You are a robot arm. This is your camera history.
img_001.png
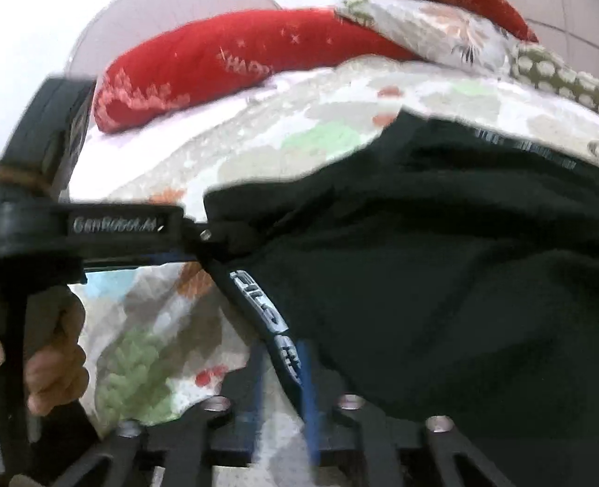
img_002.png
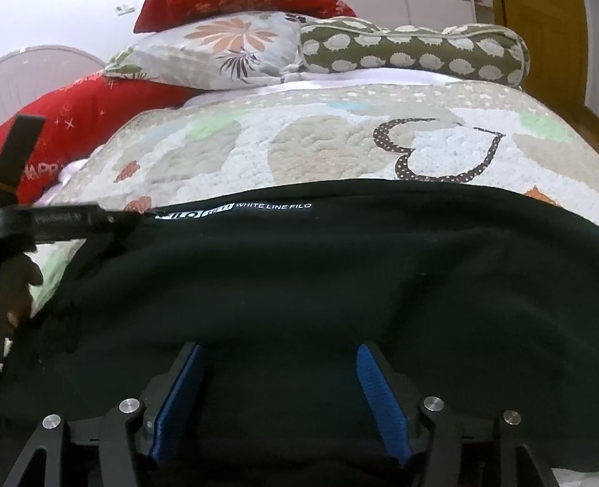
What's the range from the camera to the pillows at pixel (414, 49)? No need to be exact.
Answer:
36 centimeters
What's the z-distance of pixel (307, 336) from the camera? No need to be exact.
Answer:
12 centimeters
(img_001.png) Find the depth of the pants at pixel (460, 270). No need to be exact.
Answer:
14 centimeters
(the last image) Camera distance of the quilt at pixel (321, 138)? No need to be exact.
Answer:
26 centimeters
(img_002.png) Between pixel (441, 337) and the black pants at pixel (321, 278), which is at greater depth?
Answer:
the black pants at pixel (321, 278)
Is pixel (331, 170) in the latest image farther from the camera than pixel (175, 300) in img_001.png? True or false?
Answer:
true
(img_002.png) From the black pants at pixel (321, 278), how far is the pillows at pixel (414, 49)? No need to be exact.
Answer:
44 centimeters
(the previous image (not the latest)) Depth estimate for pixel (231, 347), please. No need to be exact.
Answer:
15 centimeters
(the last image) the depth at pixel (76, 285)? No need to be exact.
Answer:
17 centimeters
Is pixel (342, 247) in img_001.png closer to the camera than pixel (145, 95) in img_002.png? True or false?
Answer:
true
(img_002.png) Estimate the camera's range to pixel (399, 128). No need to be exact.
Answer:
24 centimeters
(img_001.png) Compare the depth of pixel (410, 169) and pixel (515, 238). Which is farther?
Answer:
pixel (410, 169)
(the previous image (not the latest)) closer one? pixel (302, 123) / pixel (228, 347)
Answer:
pixel (228, 347)
